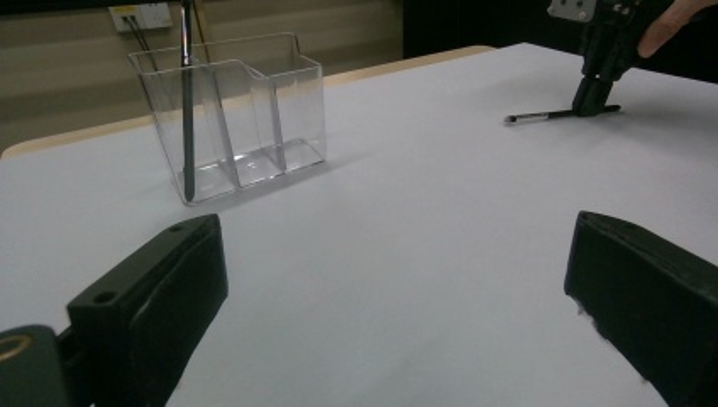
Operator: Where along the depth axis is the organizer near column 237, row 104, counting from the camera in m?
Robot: About 0.263 meters.
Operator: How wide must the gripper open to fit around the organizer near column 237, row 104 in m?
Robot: About 0.125 meters.
